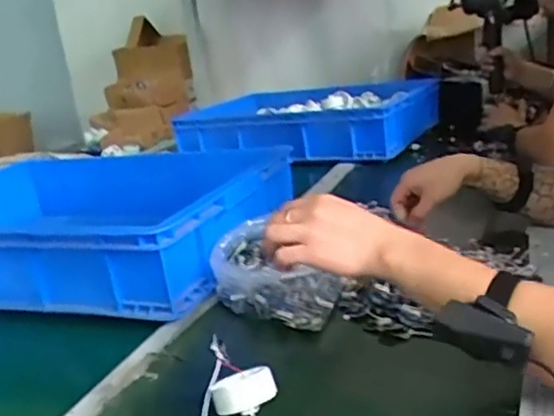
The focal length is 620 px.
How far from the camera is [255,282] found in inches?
28.75

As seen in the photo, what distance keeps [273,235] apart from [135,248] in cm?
19.6

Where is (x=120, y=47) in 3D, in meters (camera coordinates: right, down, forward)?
(-0.628, -0.646, 2.495)

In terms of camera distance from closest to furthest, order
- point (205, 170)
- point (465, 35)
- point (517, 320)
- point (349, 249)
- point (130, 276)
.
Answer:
point (517, 320) < point (349, 249) < point (130, 276) < point (205, 170) < point (465, 35)

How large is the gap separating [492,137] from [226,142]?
0.632m

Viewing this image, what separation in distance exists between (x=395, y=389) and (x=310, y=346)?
103 mm

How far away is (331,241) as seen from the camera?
581 millimetres

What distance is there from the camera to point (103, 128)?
206.4 cm

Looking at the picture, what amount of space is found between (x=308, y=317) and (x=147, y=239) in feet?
0.663

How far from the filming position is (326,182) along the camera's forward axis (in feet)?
3.864

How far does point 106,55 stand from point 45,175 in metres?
1.467

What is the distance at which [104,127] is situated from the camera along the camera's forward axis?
206.9cm

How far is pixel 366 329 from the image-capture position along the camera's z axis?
67.9cm

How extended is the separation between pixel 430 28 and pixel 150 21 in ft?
3.454

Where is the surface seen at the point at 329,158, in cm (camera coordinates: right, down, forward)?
(12.0, -11.2, 140.4)

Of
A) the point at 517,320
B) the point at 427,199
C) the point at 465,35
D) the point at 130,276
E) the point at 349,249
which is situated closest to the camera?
the point at 517,320

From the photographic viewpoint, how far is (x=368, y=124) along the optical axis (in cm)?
133.2

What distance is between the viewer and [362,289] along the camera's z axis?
0.726m

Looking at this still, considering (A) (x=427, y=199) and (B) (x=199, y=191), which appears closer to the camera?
(A) (x=427, y=199)

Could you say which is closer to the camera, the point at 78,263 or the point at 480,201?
the point at 78,263

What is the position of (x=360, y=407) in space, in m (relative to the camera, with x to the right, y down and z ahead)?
(0.078, 0.185, 0.573)

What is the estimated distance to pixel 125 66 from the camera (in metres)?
2.425
